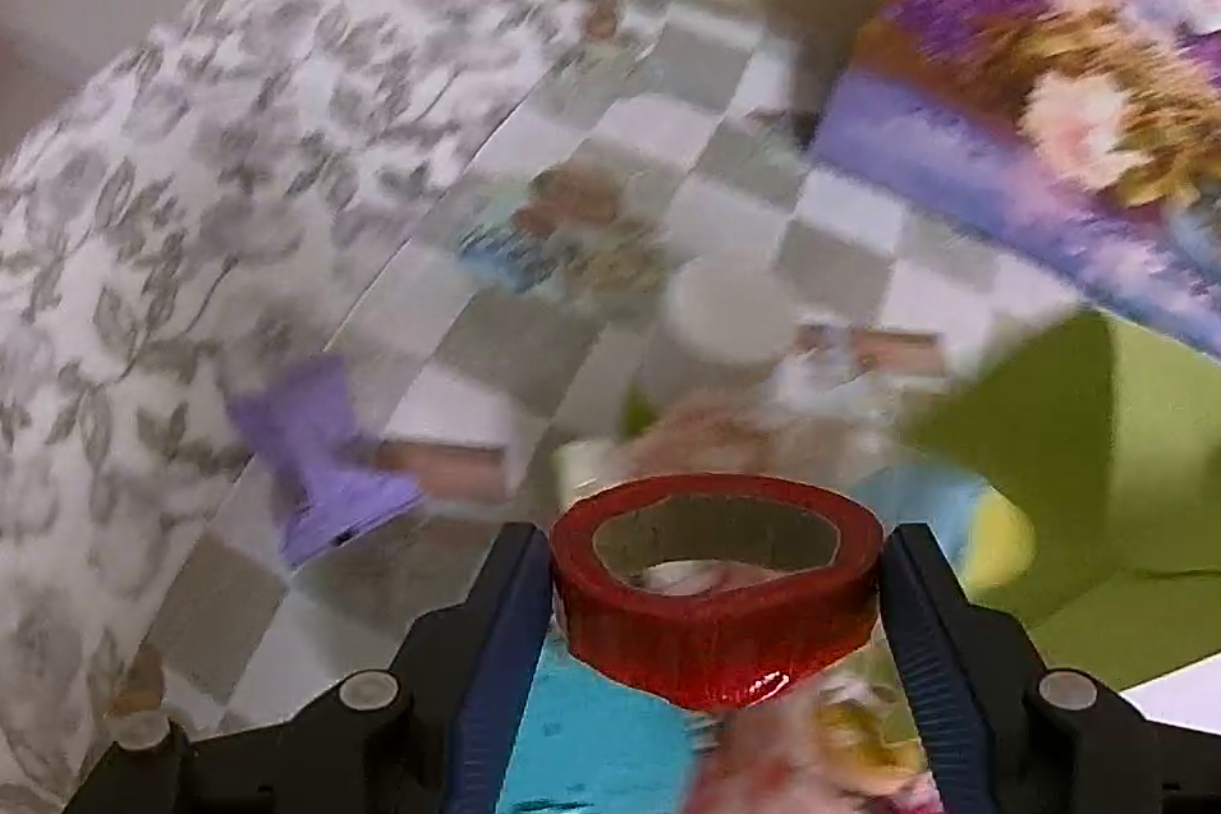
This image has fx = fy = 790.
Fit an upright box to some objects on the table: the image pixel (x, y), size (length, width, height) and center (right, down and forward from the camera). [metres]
- white cup: [725, 323]; [0.049, 0.048, 0.101]; [0.038, -0.009, 0.319] m
- purple plastic object: [304, 428]; [0.088, 0.059, 0.042]; [-0.124, 0.021, 0.315] m

